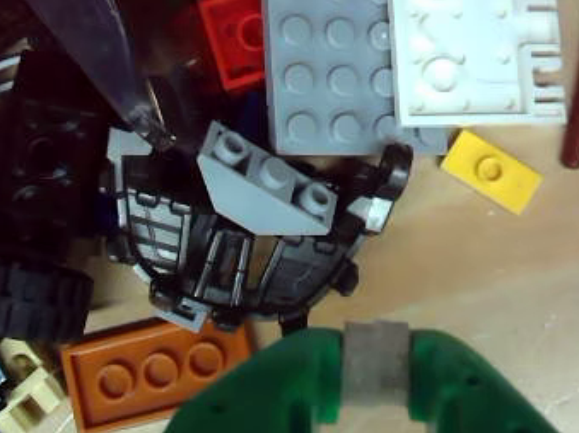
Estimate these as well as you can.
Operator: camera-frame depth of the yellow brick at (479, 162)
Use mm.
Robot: The camera is 153 mm from the yellow brick at (479, 162).
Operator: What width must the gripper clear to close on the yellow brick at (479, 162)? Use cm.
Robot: My estimate is 1.2 cm.
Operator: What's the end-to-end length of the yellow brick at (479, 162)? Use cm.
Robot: It's about 2.4 cm long.
